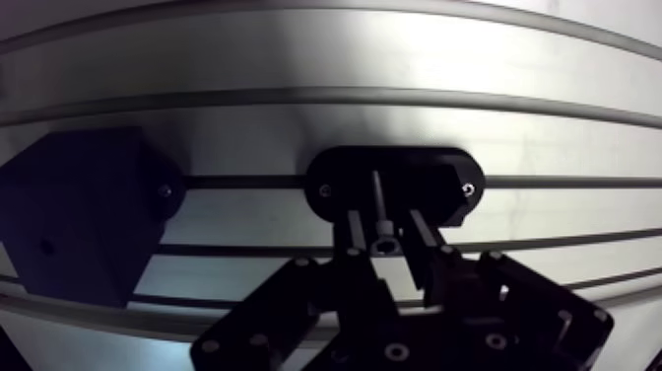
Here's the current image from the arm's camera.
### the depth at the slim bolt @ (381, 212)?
approx. 18.0cm

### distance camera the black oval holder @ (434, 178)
approx. 19.8cm

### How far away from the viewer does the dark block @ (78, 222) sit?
approx. 14.7cm

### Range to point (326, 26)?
approx. 17.5cm

